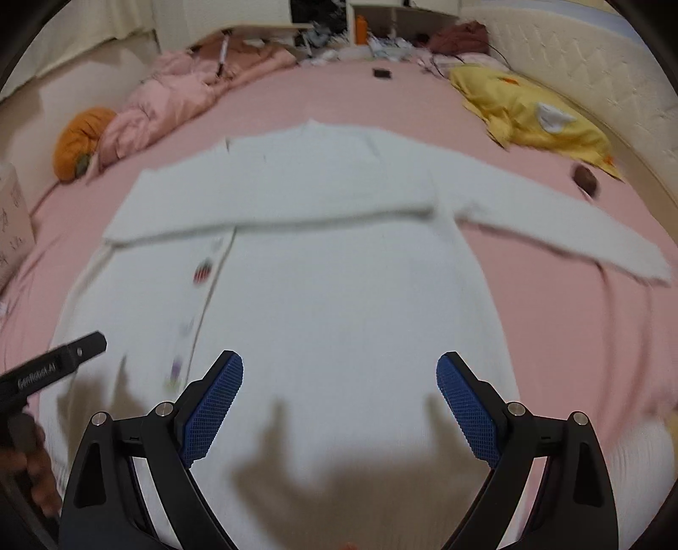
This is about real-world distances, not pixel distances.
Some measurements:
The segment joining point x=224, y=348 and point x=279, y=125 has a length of 0.455 m.
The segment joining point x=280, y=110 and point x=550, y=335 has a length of 0.658 m.
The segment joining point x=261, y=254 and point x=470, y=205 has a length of 0.221 m.
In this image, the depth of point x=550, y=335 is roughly 0.169 m.
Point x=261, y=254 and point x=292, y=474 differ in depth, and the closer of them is point x=292, y=474.
